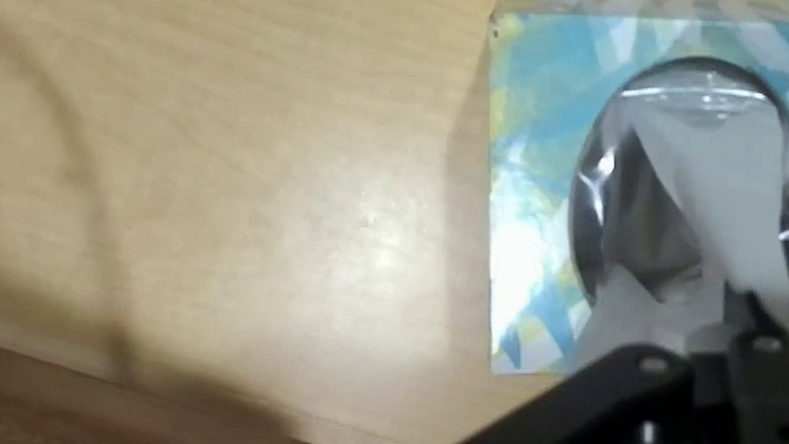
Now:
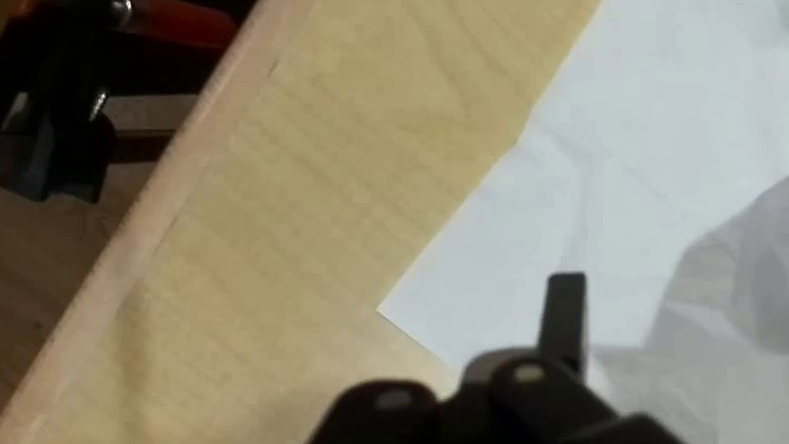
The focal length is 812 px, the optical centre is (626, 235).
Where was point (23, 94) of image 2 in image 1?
out of view
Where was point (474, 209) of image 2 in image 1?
out of view
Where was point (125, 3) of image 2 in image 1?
out of view
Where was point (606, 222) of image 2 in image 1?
out of view
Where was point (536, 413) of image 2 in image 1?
on the gripper
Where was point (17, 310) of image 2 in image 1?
out of view
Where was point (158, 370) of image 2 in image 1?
out of view
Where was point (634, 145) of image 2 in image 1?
out of view
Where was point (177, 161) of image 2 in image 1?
out of view
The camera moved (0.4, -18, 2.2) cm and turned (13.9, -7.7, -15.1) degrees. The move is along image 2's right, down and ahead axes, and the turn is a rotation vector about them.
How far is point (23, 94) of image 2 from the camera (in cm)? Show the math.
Match in image 1: out of view, so can't triangulate
Depth ≈ 35.3 cm
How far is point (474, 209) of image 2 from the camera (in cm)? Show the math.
Match in image 1: out of view, so can't triangulate
Depth ≈ 30.2 cm
